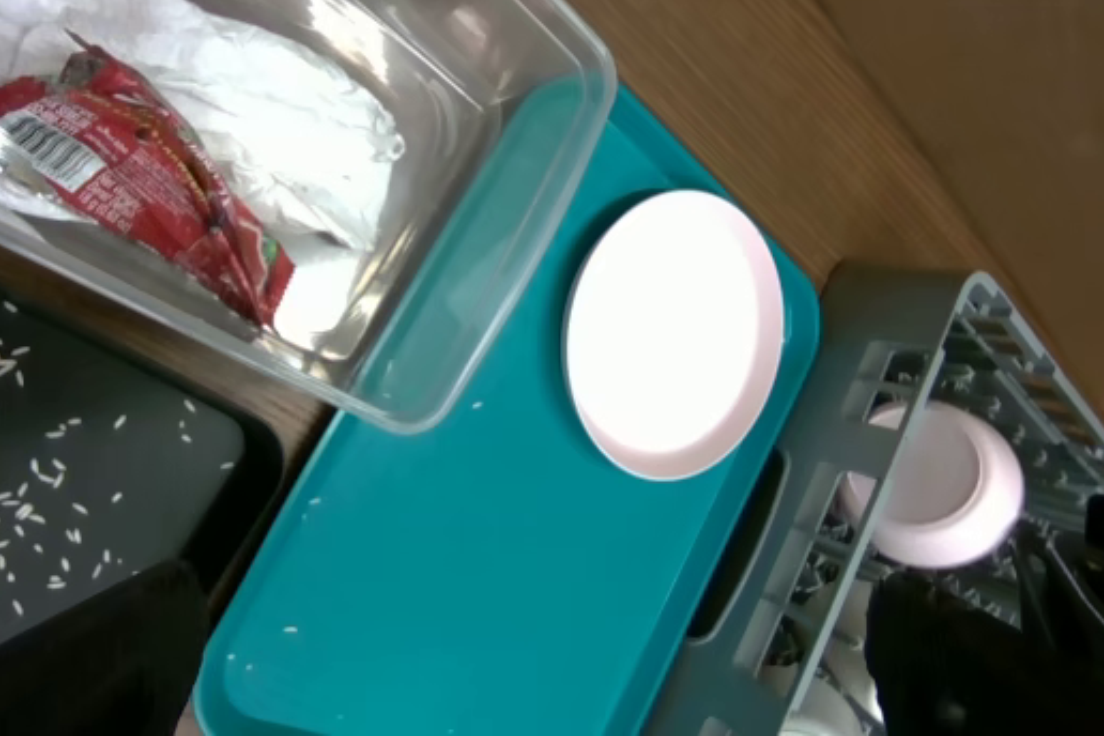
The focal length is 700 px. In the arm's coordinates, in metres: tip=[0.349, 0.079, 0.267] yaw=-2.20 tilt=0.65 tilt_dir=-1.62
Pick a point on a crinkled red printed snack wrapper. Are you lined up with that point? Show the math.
Crinkled red printed snack wrapper: pixel (97, 144)
Going straight down, the gripper lands at: (225, 361)
Offset right in the image ≈ -0.046 m
Offset up in the image ≈ 0.087 m
Image right, in the arm's axes = (cos(yaw), sin(yaw)) = (cos(-2.20), sin(-2.20)) = (-0.589, -0.808)
Image up, in the arm's axes = (-sin(yaw), cos(yaw)) = (0.808, -0.589)
Move = offset right × image right + offset up × image up = -0.046 × (-0.589, -0.808) + 0.087 × (0.808, -0.589) = (0.097, -0.014) m
New position = tip + move = (0.349, 0.079) + (0.097, -0.014) = (0.446, 0.065) m
Length of the move = √(0.097² + (-0.014)²) = 0.098 m
Lined up (within 0.02 m)? 0.098 ≥ 0.02, so no
